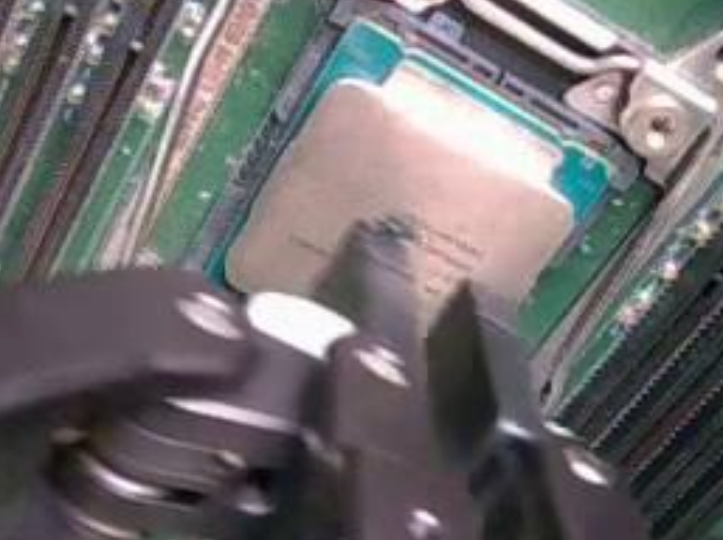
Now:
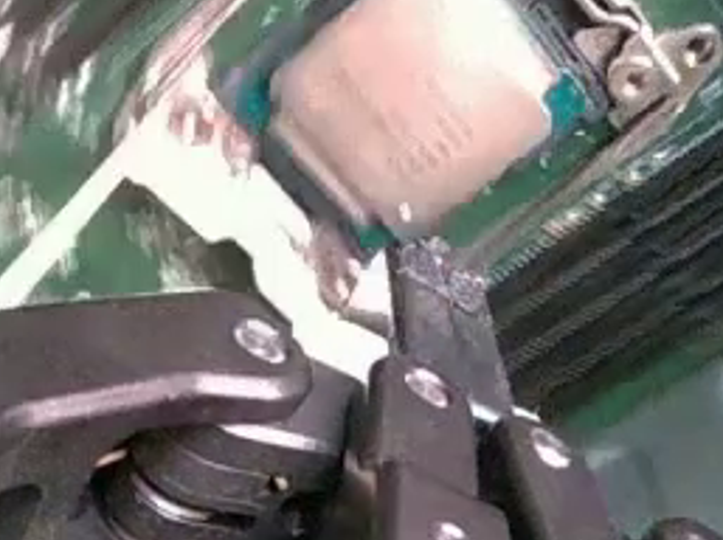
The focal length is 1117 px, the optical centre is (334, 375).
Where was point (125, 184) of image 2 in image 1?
hidden
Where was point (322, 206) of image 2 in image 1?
hidden
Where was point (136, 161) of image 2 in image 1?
hidden
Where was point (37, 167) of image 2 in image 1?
hidden
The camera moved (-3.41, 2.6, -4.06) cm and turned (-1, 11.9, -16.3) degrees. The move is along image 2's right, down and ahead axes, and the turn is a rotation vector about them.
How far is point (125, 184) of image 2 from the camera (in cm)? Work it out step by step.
In image 1: hidden, so can't triangulate
Estimated depth ~ 22.9 cm
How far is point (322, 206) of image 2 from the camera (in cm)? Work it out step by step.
In image 1: hidden, so can't triangulate
Estimated depth ~ 22.6 cm
